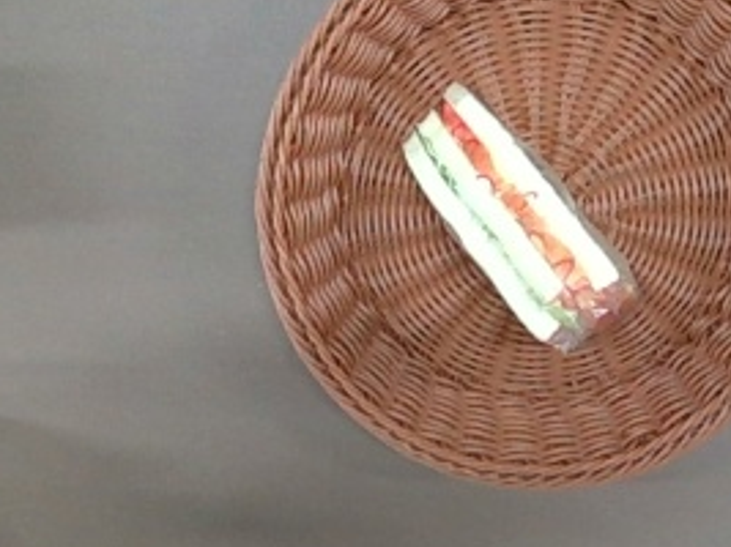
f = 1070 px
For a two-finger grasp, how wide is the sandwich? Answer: 5.2 cm.
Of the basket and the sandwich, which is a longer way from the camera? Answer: The basket.
